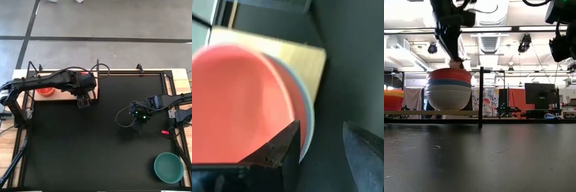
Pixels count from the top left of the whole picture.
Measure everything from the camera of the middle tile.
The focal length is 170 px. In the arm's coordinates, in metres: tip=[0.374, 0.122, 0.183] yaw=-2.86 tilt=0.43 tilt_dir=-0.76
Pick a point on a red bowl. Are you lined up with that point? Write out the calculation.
Red bowl: pixel (233, 101)
Spot straight below the gripper: (338, 110)
Error right in the image ≈ -0.127 m
Error up in the image ≈ 0.017 m
Image right, in the arm's axes = (cos(yaw), sin(yaw)) = (cos(-2.86), sin(-2.86)) = (-0.961, -0.278)
Image up, in the arm's axes = (-sin(yaw), cos(yaw)) = (0.278, -0.961)
Move = error right × image right + error up × image up = -0.127 × (-0.961, -0.278) + 0.017 × (0.278, -0.961) = (0.127, 0.019) m
Target = tip + move = (0.374, 0.122) + (0.127, 0.019) = (0.501, 0.141) m
Distance to move = √(0.127² + 0.019²) = 0.128 m
Lined up (within 0.02 m)? 0.128 ≥ 0.02, so no
